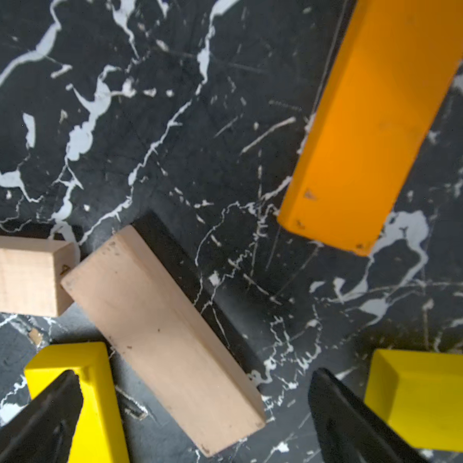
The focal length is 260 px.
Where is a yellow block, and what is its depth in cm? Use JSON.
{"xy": [405, 42], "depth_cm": 6.9}
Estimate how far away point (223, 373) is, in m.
0.094
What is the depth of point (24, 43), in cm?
9.0
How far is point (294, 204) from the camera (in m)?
0.081
